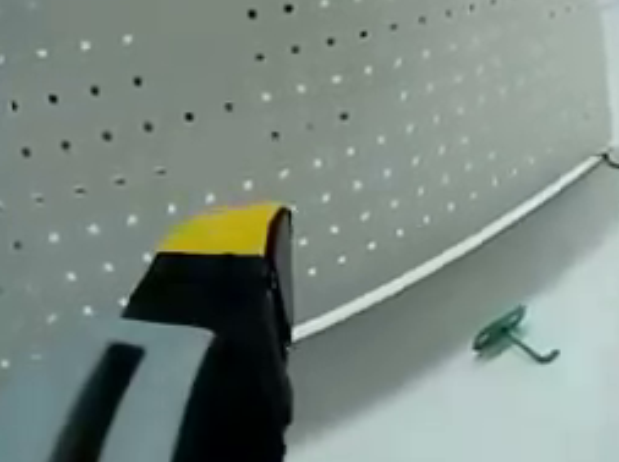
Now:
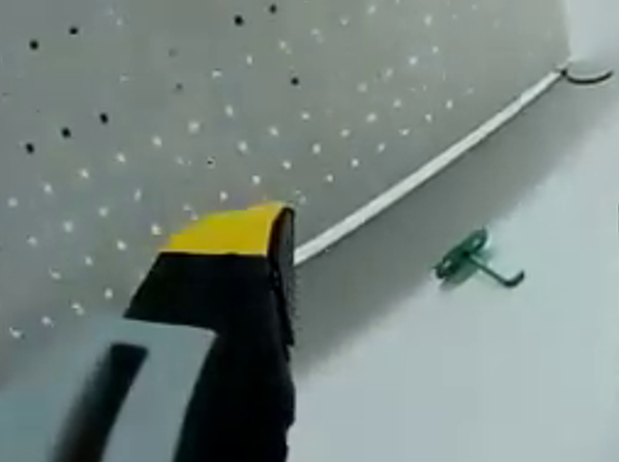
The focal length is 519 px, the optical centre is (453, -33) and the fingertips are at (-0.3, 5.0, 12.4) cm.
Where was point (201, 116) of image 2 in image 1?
[257, 176]
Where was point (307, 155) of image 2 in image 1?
[354, 222]
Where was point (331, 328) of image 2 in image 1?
[363, 391]
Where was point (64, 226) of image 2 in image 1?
[103, 266]
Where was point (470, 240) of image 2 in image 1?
[507, 315]
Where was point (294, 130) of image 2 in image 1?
[346, 199]
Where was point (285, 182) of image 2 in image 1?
[330, 243]
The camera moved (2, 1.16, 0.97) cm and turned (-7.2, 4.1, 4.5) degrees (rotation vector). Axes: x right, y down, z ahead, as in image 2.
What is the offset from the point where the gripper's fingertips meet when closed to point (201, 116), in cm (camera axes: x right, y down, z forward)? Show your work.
Same point in image 1: (257, 176)
Lens distortion: too large to triangulate
Estimated depth ≈ 27.7 cm
Right of the camera ≈ -15.1 cm
Down from the camera ≈ 9.0 cm
From the fingertips = (right, down, depth) − fingertips = (-15.1, 9.0, 27.7) − (-0.3, 5.0, 12.4) = (-14.8, 4.0, 15.3) cm
Would closing now pinch that exact spot? no
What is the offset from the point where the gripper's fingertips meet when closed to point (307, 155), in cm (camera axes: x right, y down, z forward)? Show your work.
Same point in image 1: (354, 222)
Lens distortion: too large to triangulate
Estimated depth ≈ 32.9 cm
Right of the camera ≈ -10.0 cm
Down from the camera ≈ 12.9 cm
From the fingertips = (right, down, depth) − fingertips = (-10.0, 12.9, 32.9) − (-0.3, 5.0, 12.4) = (-9.7, 7.9, 20.5) cm
Would closing now pinch that exact spot? no
